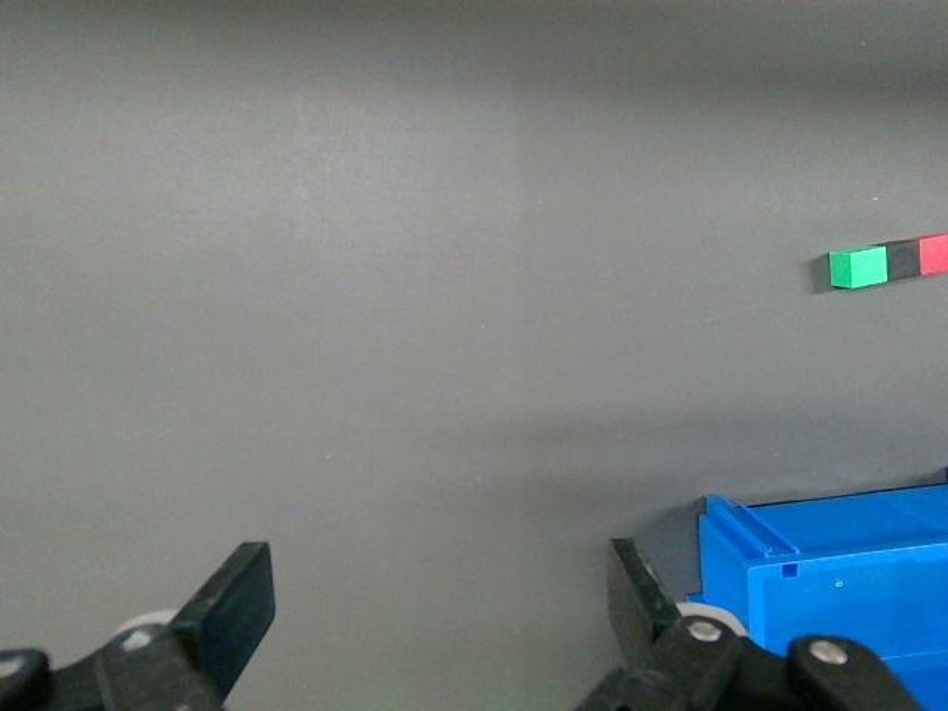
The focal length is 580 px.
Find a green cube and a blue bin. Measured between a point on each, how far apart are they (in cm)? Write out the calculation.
Green cube: pixel (856, 267), depth ≈ 55.2 cm
Blue bin: pixel (850, 554), depth ≈ 47.3 cm
Difference in the image plane ≈ 25.9 cm
Depth difference = 55.2 - 47.3 = 7.9 cm
Total distance = √(difference in the image plane² + depth difference²) = √(25.9² + 7.9²) = 27.1 cm
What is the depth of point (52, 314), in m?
0.571
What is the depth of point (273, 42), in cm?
54.0
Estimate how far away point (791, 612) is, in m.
0.640
